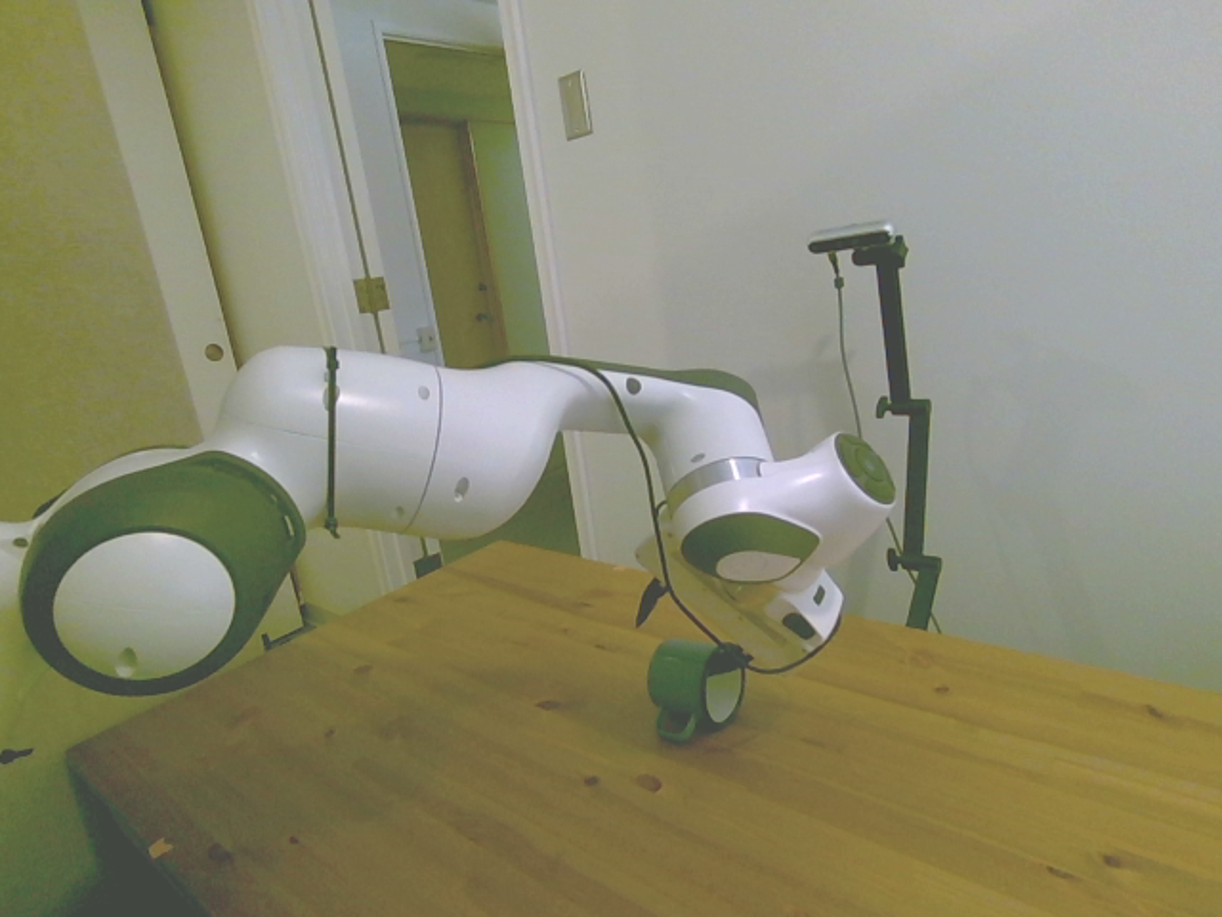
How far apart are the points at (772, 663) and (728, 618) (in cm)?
6.3
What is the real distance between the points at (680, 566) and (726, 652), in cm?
11.5
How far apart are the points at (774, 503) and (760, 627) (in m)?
0.208
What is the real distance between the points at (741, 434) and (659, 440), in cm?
6.9
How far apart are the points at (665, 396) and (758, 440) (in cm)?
8.2
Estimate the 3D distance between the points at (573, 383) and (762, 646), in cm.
35.2
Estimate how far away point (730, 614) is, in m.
0.731
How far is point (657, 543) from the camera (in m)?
0.733
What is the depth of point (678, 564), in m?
0.734
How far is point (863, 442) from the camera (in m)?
0.599
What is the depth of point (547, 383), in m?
0.512
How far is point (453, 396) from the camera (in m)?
0.437
